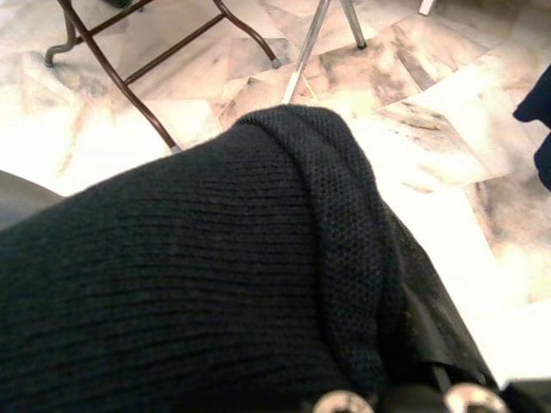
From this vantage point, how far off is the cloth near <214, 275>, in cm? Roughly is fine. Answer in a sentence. Measured from the camera, the cloth near <214, 275> is 7 centimetres away.
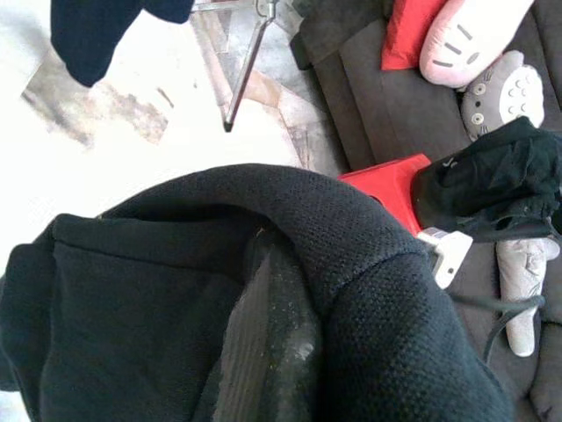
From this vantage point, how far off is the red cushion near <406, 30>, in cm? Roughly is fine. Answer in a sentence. Measured from the camera, the red cushion near <406, 30> is 100 centimetres away.
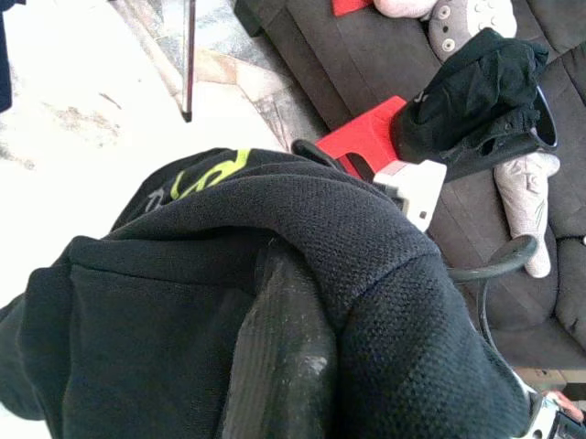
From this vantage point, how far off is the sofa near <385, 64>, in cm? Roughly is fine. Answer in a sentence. Measured from the camera, the sofa near <385, 64> is 107 centimetres away.
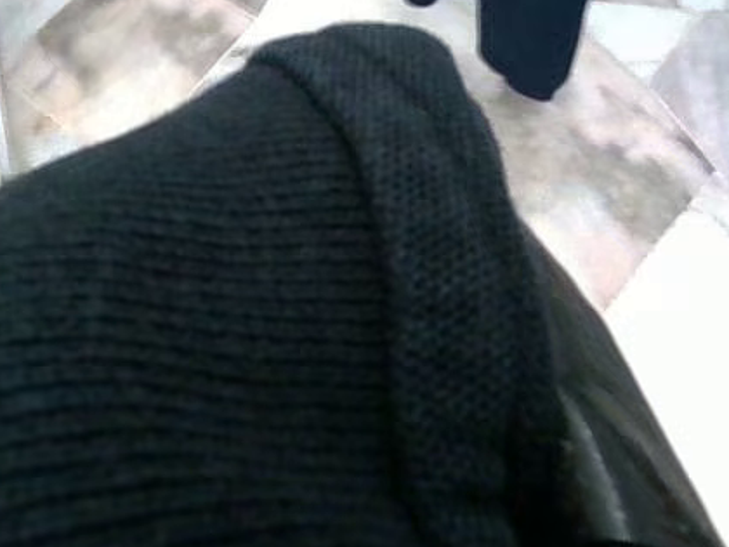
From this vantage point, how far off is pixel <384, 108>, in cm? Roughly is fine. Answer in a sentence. Measured from the camera, pixel <384, 108> is 7 centimetres away.
